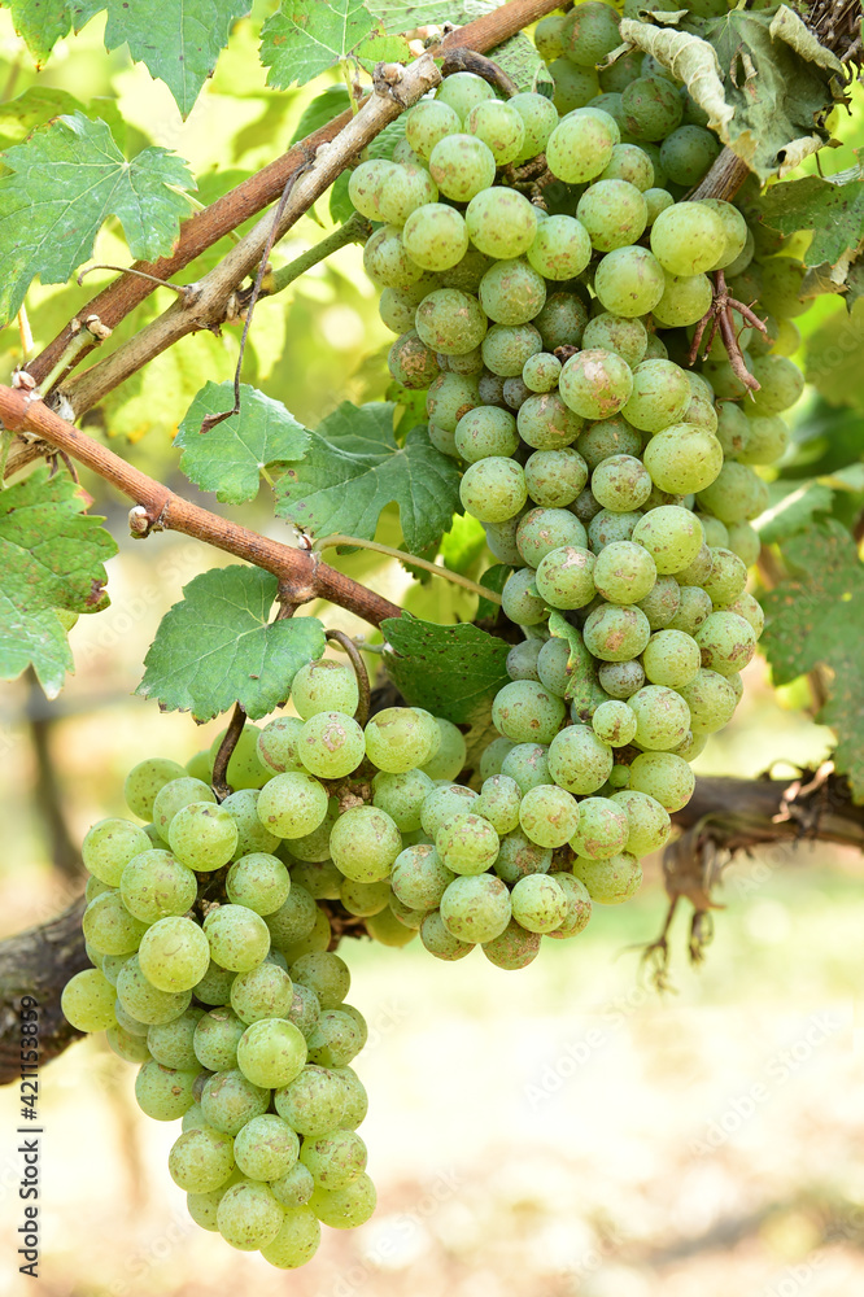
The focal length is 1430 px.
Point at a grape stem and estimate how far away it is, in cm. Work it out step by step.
Pixel: (409, 563)
Edges: (324, 536), (500, 595)
Size in pixels = sqrt((500 - 324)^2 + (595 - 536)^2) = 186 px
Physical size ≈ 4.3 cm
Distance from the camera = focal length * physical size / size in pixels = 1430 * 4.3 / 186 = 33.1 cm
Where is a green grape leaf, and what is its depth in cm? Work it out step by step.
Pixel: (227, 647)
Edges: (138, 686), (315, 618)
Size in pixels = sqrt((315 - 138)^2 + (686 - 618)^2) = 190 px
Physical size ≈ 4.2 cm
Distance from the camera = focal length * physical size / size in pixels = 1430 * 4.2 / 190 = 31.6 cm
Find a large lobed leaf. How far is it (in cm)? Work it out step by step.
Pixel: (370, 479)
Edges: (286, 470), (458, 489)
Size in pixels = sqrt((458 - 286)^2 + (489 - 470)^2) = 173 px
Physical size ≈ 4.1 cm
Distance from the camera = focal length * physical size / size in pixels = 1430 * 4.1 / 173 = 33.9 cm
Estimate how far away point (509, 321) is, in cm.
29.8
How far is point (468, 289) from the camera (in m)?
0.304
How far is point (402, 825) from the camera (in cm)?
29.8
